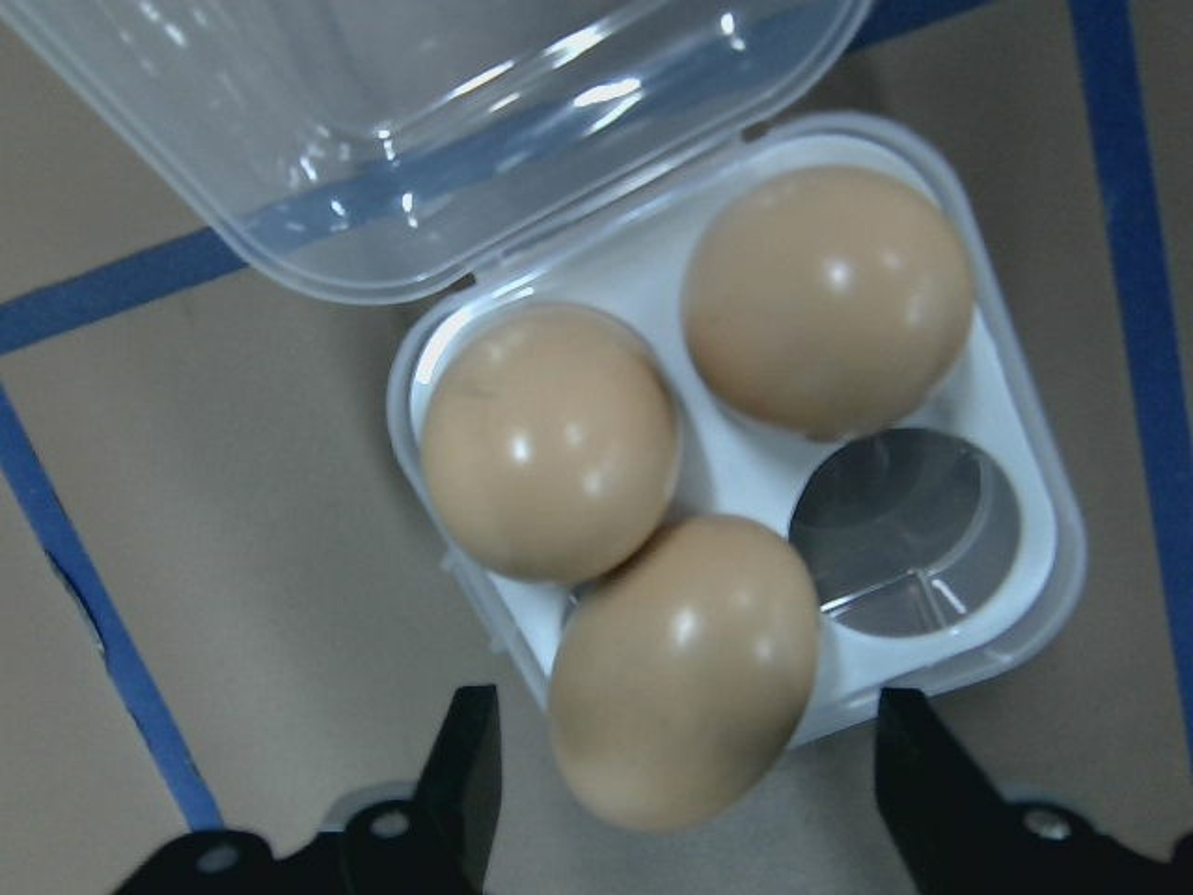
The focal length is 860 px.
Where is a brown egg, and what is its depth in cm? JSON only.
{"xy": [685, 662], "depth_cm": 13.1}
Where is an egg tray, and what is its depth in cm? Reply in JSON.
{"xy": [619, 261], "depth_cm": 14.1}
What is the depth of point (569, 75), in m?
0.160
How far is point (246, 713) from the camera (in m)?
0.205
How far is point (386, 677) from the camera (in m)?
0.200
